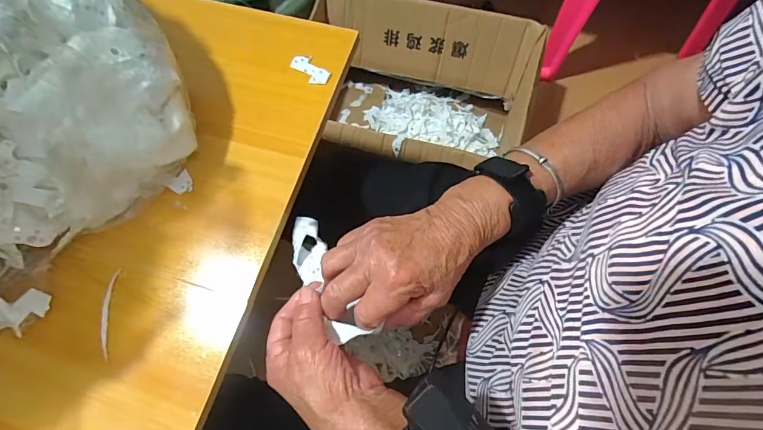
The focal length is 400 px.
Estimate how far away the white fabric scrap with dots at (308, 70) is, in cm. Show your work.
Edge pixels: (292, 58), (327, 83)
Real size ≈ 4.4 cm
Apparent size = sqrt((327 - 292)^2 + (83 - 58)^2) = 43 px
Distance from the camera = focal length * real size / apparent size = 400 * 4.4 / 43 = 40.9 cm
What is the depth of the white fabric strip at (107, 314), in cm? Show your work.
Edge pixels: (117, 269), (104, 359)
Real size ≈ 7.7 cm
Apparent size = sqrt((117 - 104)^2 + (359 - 269)^2) = 91 px
Distance from the camera = focal length * real size / apparent size = 400 * 7.7 / 91 = 33.8 cm
